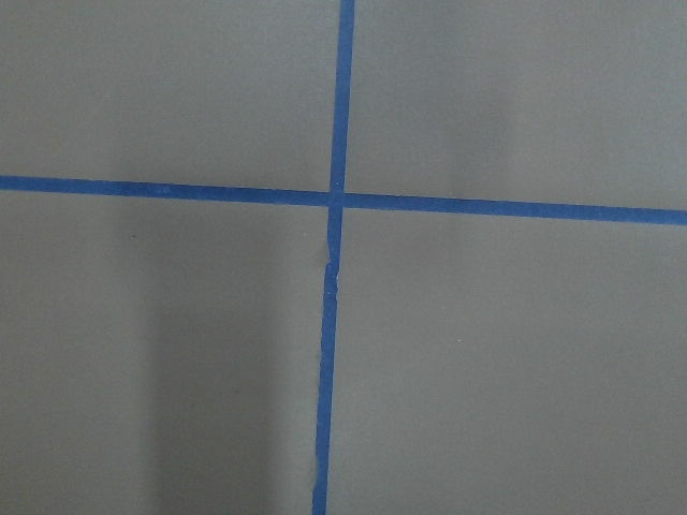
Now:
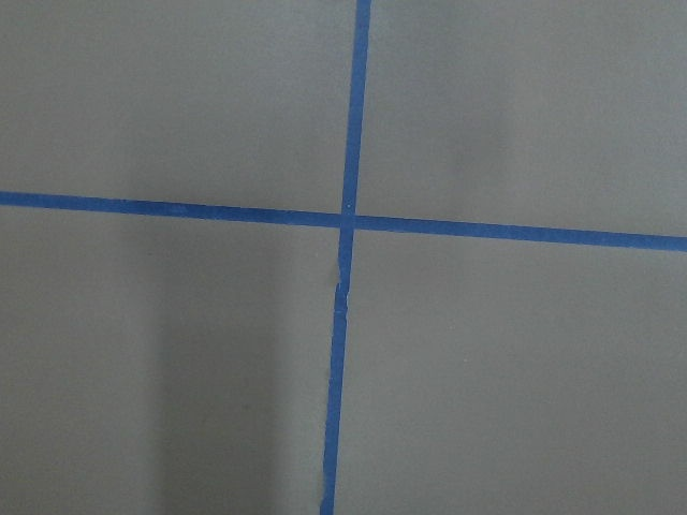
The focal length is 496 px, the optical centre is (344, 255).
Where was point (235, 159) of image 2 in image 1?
[220, 137]
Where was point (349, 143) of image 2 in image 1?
[336, 118]
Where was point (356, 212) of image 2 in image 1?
[346, 190]
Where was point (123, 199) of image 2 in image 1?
[106, 180]
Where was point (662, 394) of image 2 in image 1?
[662, 372]
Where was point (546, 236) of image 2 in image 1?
[541, 212]
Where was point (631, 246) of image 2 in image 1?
[629, 220]
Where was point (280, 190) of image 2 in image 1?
[267, 168]
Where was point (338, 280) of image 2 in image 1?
[328, 260]
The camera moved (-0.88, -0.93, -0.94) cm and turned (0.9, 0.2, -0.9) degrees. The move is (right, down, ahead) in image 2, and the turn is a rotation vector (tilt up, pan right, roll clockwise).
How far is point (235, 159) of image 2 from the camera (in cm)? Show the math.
Match in image 1: (220, 137)
Lens distortion: small
Corrected for the turn = (220, 137) rotated by (-0.9, -0.2, 0.9) degrees = (220, 143)
Parallax in y = 143 - 159 = -16 px
Pixels from centre = 143 - 255 = -112 px
Depth = (focal length * move down - pixels from centre * move ahead) / parallax = (496 * (-0.93) - (-112) * (-0.94)) / (-16) = (-461.28 - 105.28) / (-16) = -566.56 / (-16) = 35.4 cm
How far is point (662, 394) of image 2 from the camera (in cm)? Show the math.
Match in image 1: (662, 372)
Lens distortion: small
Corrected for the turn = (662, 372) rotated by (-0.9, -0.2, 0.9) degrees = (659, 385)
Parallax in y = 385 - 394 = -9 px, too small to triangulate
Estimated depth: about 36.0 cm
